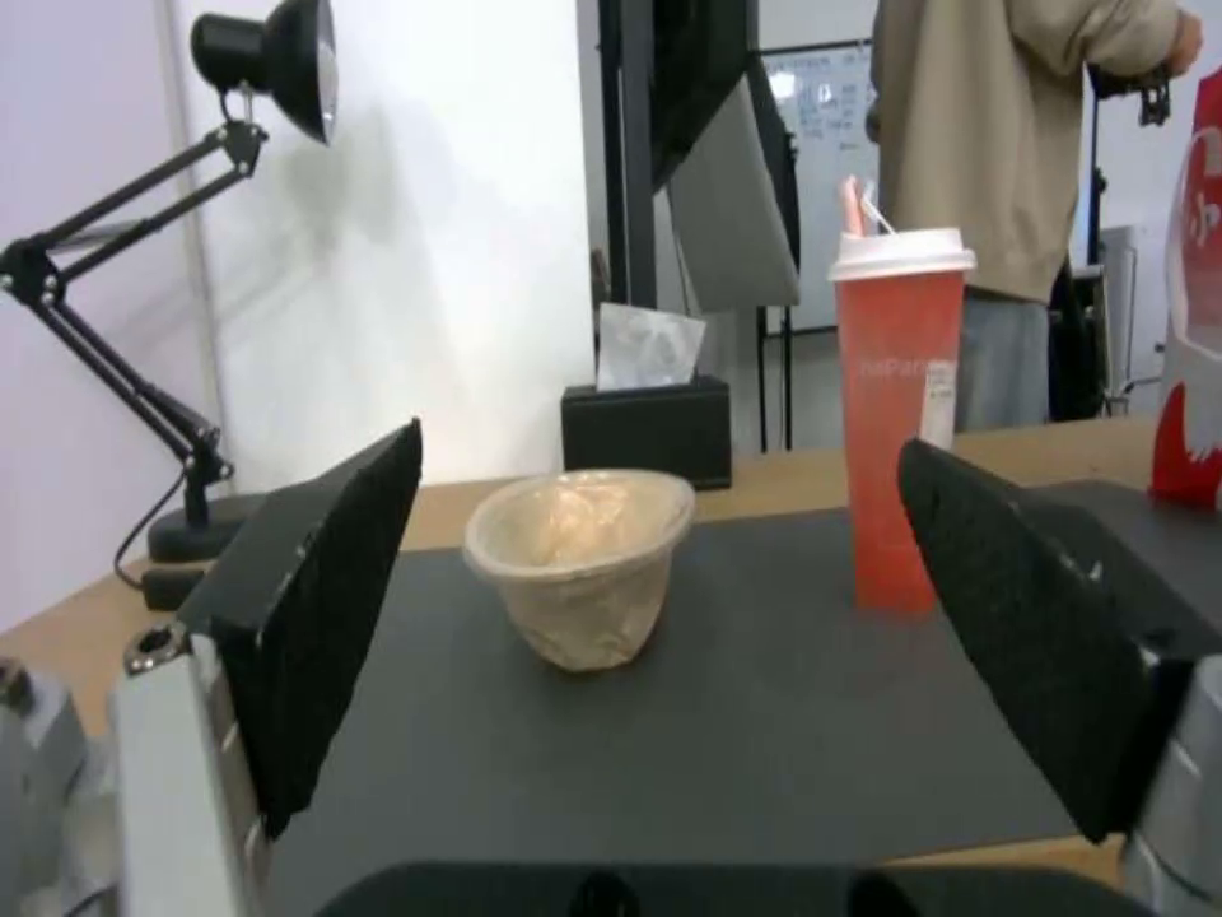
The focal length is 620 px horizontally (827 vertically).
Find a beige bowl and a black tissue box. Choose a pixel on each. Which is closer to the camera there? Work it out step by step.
Beige bowl: at (596, 606), depth ~ 34.6 cm
Black tissue box: at (672, 428), depth ~ 70.8 cm
Comparison: 34.6 < 70.8
Closer to the camera: beige bowl
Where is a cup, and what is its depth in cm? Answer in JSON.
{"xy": [898, 282], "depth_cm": 37.5}
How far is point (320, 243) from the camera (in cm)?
82.8
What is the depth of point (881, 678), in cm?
35.8
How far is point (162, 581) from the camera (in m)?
0.53
